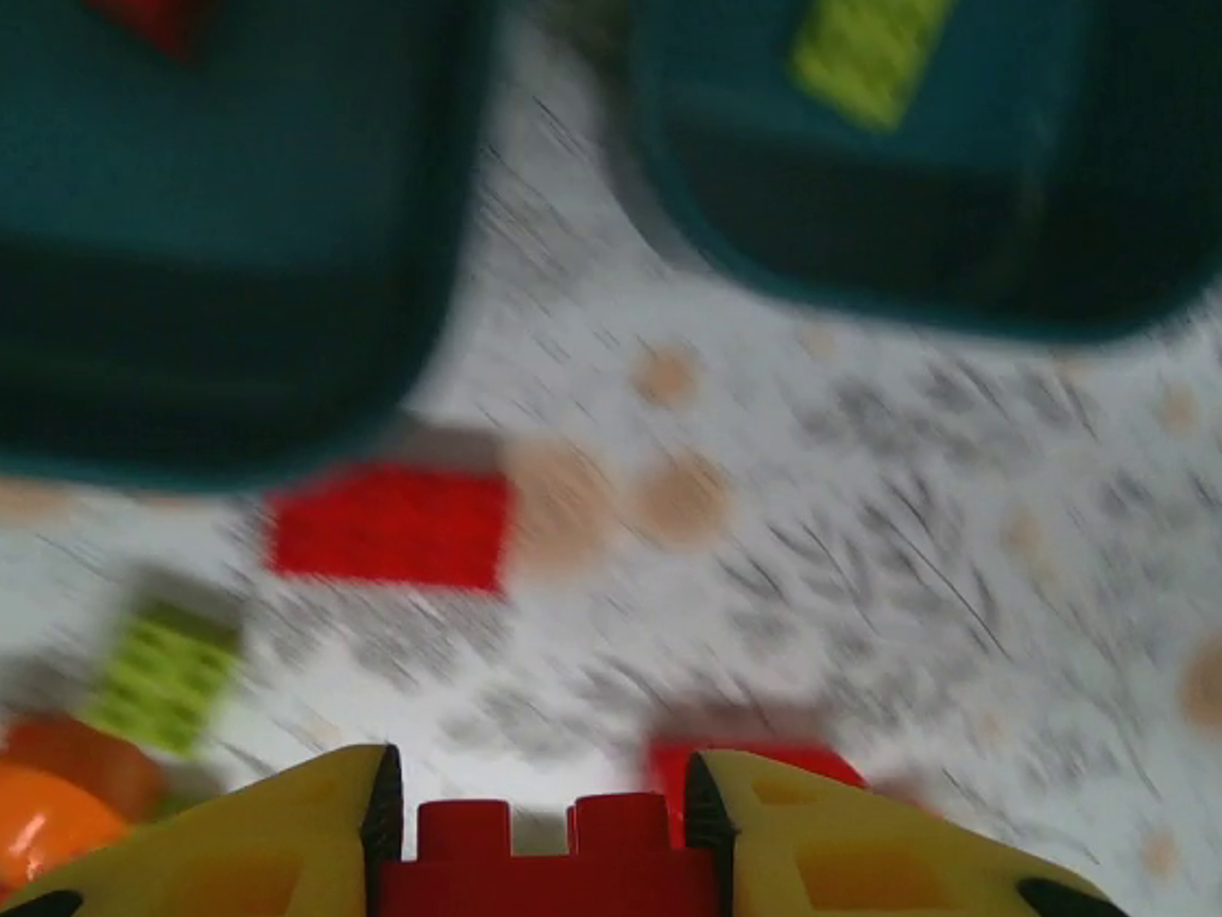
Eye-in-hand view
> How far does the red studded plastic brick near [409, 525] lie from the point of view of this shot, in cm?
23 cm
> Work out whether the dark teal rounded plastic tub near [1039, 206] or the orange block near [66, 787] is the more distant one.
The dark teal rounded plastic tub
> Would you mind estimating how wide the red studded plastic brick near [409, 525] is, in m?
0.03 m
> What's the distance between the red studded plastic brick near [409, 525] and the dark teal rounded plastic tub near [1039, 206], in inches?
8 in
